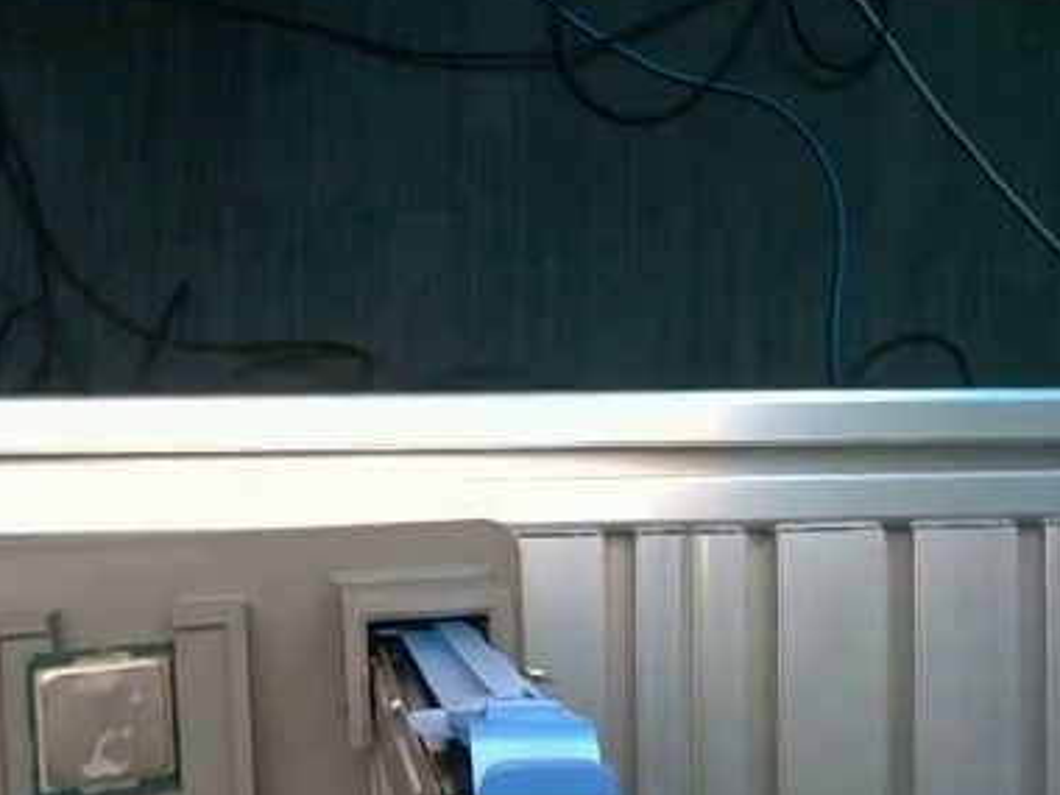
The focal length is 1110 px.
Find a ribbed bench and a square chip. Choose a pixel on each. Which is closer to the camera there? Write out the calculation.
Ribbed bench: pixel (944, 707), depth ≈ 30.8 cm
Square chip: pixel (101, 718), depth ≈ 26.9 cm
Comparison: 26.9 < 30.8
Closer to the camera: square chip
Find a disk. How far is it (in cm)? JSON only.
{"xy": [531, 760], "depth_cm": 13.2}
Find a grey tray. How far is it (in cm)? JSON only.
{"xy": [260, 592], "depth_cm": 28.0}
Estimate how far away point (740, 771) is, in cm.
30.3
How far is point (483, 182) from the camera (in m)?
1.14
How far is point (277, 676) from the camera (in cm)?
27.8
